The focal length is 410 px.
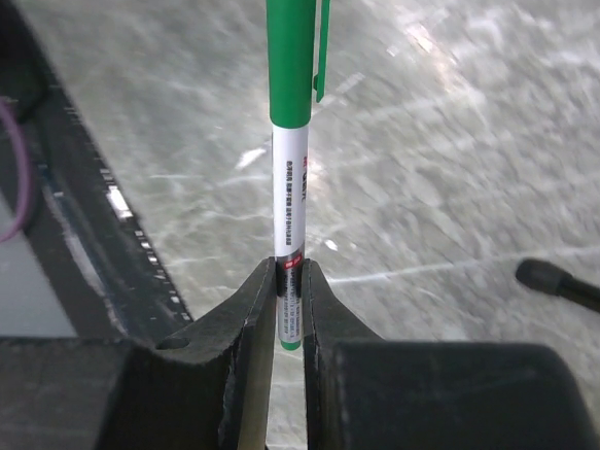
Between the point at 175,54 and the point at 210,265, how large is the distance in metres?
0.17

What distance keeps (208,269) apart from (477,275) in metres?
0.20

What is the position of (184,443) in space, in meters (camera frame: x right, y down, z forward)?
(-0.015, 0.028, 0.052)

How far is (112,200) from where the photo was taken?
0.34m

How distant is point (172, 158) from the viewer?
32.1cm

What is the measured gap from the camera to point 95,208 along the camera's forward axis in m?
0.35

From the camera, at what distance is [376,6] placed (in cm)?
25.6

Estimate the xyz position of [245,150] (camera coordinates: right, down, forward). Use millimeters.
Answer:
(-40, -55, 298)

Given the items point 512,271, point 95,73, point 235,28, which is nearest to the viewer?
point 512,271

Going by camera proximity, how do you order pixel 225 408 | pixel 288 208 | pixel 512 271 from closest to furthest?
1. pixel 225 408
2. pixel 288 208
3. pixel 512 271

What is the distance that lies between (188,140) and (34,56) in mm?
177

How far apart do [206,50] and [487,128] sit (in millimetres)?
205

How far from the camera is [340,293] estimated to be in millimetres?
286

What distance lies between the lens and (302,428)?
308 millimetres

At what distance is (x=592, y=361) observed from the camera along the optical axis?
23.7 cm

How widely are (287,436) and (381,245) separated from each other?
0.17 metres

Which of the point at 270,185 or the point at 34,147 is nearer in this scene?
the point at 270,185

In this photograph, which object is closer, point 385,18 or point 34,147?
point 385,18

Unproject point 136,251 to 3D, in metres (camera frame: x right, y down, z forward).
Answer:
(-0.138, 0.023, 0.342)

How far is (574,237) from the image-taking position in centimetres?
23.3

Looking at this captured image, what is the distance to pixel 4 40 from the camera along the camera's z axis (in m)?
0.36

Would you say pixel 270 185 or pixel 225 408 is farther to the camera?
pixel 270 185

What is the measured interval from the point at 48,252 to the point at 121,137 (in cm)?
13.6
